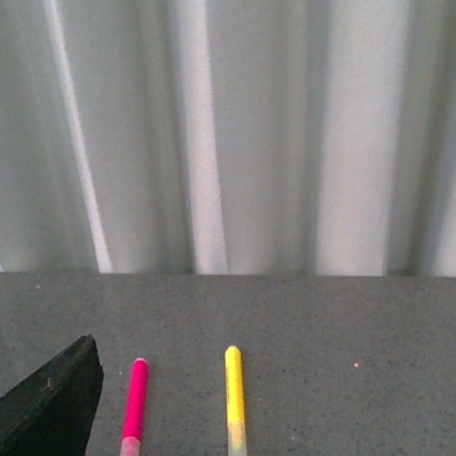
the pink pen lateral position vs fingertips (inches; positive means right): -4.5
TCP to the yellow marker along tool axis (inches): 10.3
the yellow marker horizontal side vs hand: left
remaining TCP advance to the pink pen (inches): 8.8
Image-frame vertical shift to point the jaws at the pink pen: down
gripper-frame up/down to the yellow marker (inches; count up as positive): -11.1
